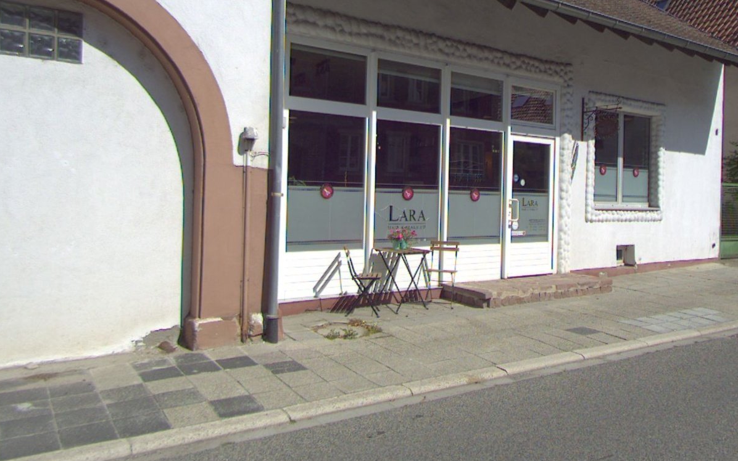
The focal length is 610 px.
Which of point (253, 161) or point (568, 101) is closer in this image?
point (253, 161)

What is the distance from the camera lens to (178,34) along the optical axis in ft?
17.5

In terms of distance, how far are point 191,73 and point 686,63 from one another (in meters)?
10.4

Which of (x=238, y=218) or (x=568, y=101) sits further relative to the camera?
(x=568, y=101)

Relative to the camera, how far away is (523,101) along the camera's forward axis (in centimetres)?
1615

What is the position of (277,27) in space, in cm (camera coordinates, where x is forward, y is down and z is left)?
(581, -189, 89)

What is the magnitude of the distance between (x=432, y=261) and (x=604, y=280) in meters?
2.85

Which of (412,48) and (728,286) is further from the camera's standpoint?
(728,286)

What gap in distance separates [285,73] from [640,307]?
17.2 feet

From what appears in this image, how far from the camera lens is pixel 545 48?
31.1 feet

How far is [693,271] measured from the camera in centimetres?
1081

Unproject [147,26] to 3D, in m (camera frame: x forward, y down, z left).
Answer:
(5.18, -1.68, 1.89)

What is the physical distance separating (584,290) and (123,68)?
22.4 feet

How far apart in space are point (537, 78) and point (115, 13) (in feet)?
21.2

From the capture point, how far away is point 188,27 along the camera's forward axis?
17.8 ft

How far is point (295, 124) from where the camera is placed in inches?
724

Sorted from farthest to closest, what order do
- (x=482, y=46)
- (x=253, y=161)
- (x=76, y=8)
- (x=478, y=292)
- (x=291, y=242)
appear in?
1. (x=482, y=46)
2. (x=478, y=292)
3. (x=291, y=242)
4. (x=253, y=161)
5. (x=76, y=8)

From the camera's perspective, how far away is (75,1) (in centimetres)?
508

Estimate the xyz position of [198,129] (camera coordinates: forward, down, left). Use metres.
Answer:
(5.53, -0.89, 1.55)

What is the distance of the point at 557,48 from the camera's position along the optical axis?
9.68m

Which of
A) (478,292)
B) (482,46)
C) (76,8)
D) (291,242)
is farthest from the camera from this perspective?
(482,46)

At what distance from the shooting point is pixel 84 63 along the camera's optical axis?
5169mm

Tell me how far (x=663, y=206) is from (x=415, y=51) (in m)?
6.57
